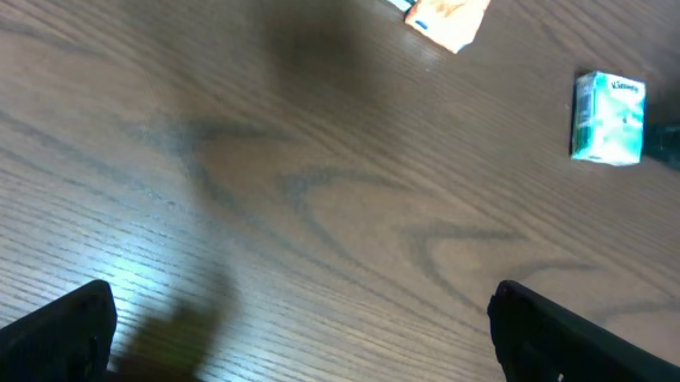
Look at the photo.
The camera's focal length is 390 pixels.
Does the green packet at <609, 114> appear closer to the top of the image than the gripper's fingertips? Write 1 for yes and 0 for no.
1
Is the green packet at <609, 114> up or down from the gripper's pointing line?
down
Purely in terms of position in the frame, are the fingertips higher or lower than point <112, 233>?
lower
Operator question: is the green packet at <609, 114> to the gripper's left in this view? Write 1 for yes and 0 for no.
0
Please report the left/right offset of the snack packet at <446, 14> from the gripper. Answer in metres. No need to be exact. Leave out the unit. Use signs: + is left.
-0.11
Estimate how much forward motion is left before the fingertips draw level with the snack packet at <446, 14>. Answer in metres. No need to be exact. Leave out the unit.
0.25
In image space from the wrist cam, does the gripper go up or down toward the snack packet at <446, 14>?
up
